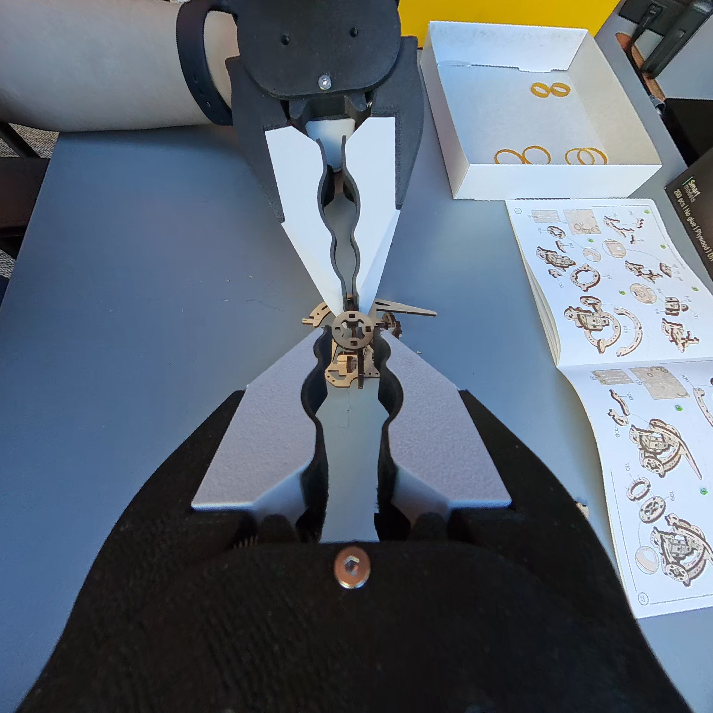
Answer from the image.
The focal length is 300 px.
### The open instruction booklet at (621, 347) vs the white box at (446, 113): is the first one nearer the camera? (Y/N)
Y.

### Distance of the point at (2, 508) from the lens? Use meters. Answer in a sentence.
From where the picture was taken, the point at (2, 508) is about 0.164 m away.

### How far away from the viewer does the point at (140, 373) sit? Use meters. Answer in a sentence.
From the look of it, the point at (140, 373) is 0.194 m from the camera.

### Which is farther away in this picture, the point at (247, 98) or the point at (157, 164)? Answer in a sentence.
Looking at the point at (247, 98) and the point at (157, 164), the one further back is the point at (157, 164).

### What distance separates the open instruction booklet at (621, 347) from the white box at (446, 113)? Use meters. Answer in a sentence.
The real-world distance between the open instruction booklet at (621, 347) and the white box at (446, 113) is approximately 0.237 m.

